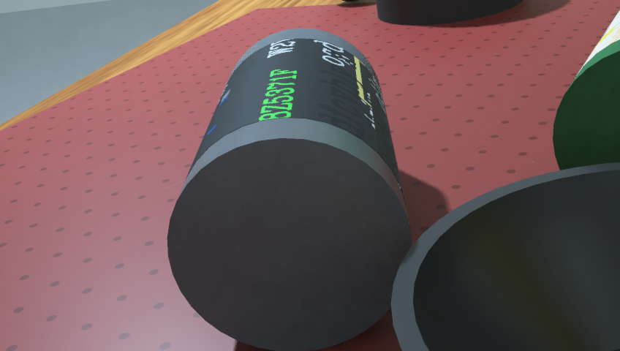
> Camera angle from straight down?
66 degrees
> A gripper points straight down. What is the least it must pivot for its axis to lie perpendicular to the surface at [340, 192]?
90 degrees
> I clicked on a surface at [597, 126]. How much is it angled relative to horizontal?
90 degrees
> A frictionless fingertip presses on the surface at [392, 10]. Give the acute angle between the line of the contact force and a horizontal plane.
0 degrees
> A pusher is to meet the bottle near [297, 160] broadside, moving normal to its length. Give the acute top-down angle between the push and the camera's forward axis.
89 degrees
